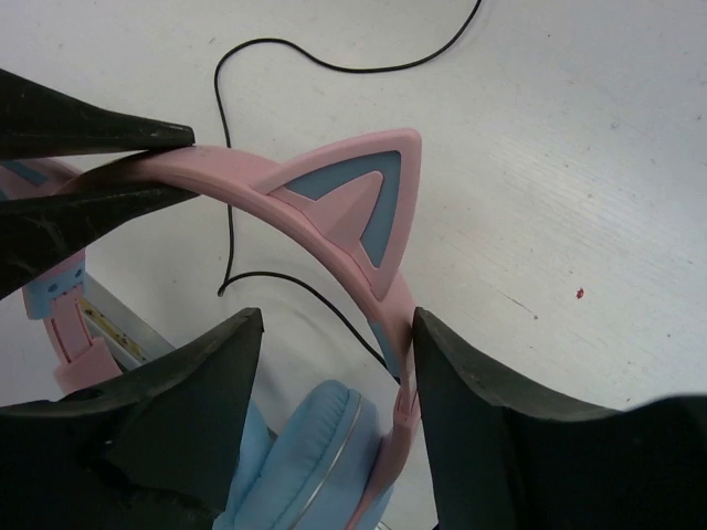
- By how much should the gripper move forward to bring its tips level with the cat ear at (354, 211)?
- approx. 11 millimetres
